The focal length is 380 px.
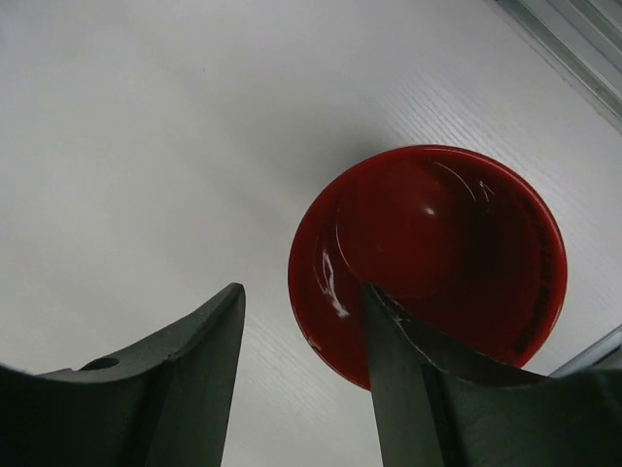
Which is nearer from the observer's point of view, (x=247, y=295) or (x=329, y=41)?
(x=329, y=41)

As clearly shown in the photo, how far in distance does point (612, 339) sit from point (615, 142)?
126 mm

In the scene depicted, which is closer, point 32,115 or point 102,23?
point 102,23

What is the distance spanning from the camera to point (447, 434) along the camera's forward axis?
61 mm

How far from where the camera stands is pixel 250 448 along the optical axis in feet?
1.031

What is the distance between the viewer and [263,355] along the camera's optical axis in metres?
0.292

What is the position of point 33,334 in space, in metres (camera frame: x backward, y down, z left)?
(-0.329, 0.085, 0.243)

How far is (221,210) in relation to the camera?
27.2 centimetres

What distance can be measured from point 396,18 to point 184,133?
0.511 ft

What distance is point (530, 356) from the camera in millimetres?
147

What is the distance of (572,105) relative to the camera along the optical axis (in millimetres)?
221

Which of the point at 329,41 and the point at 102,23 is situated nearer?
the point at 329,41

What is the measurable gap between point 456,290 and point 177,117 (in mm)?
215

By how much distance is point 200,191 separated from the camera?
0.271 m

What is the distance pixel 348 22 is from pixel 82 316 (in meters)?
0.303

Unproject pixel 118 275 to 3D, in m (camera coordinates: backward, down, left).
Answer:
(-0.299, 0.031, 0.153)

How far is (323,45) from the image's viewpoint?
0.236 meters

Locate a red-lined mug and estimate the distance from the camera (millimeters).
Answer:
(428,263), 240 millimeters
